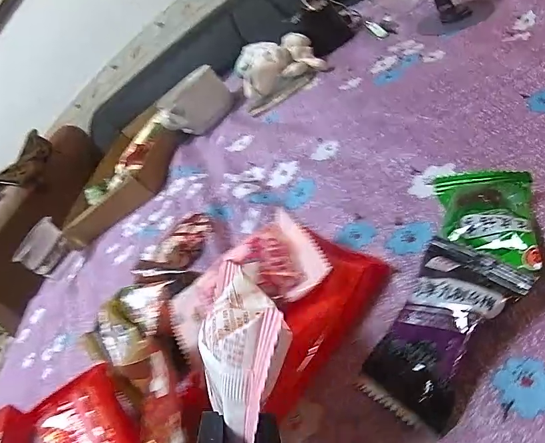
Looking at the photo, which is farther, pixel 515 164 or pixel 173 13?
pixel 173 13

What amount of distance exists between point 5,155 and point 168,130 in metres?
2.03

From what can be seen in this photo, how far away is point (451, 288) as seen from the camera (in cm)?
12.6

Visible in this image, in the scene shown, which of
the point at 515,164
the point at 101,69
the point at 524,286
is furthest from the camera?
the point at 101,69

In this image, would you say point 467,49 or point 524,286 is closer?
point 524,286

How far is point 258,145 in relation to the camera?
0.35m

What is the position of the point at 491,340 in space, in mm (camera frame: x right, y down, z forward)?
(76, 36, 122)

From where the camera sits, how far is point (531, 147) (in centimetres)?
17.1

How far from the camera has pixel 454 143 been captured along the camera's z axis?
0.679 feet

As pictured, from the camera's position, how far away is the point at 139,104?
155.4cm

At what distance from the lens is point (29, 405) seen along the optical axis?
0.31 m

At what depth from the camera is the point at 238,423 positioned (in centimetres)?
11.1

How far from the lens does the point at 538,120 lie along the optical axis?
0.18m

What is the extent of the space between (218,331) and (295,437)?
0.172ft

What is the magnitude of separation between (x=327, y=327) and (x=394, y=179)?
0.323 feet

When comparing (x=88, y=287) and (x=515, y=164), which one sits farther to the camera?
(x=88, y=287)

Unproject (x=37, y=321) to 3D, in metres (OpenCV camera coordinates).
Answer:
(-0.295, 0.113, 0.445)

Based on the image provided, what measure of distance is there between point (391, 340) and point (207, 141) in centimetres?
37.6

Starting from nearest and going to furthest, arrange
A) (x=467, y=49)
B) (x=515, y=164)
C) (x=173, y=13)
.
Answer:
(x=515, y=164), (x=467, y=49), (x=173, y=13)

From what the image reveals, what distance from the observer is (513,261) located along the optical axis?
12.2 centimetres

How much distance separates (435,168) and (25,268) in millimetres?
1485

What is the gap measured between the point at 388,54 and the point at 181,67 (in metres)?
1.26

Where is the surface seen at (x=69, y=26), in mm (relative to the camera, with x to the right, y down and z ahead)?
(-862, -942, 1557)
